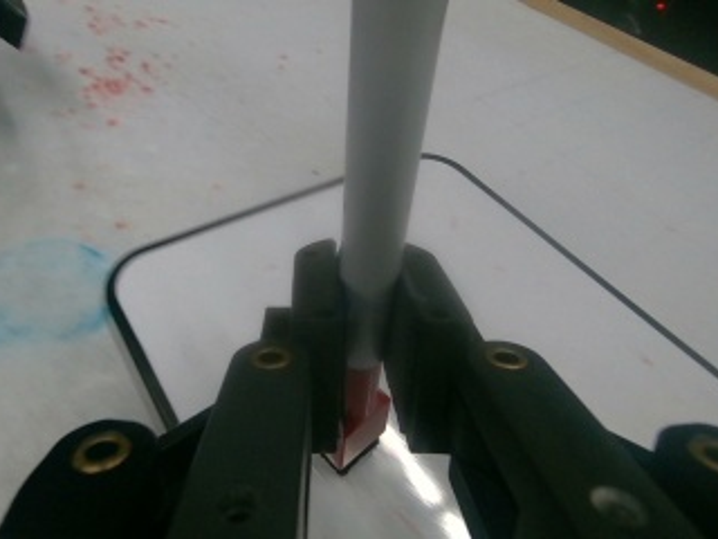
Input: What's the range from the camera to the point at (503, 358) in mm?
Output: 74
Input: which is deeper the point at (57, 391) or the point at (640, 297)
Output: point at (640, 297)
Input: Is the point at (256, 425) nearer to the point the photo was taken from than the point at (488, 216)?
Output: yes
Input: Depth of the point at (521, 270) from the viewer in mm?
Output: 190
